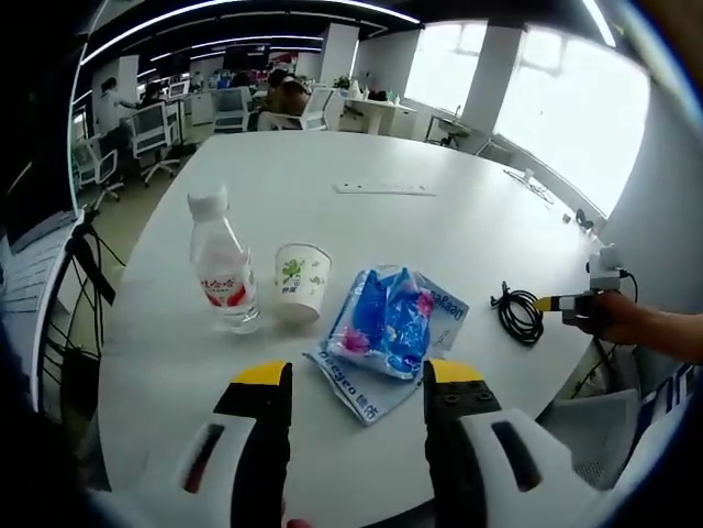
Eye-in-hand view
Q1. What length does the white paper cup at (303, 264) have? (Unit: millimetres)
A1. close to 93 millimetres

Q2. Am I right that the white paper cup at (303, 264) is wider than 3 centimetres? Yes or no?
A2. yes

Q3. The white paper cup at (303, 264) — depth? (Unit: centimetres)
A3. It's roughly 25.7 centimetres from the lens.

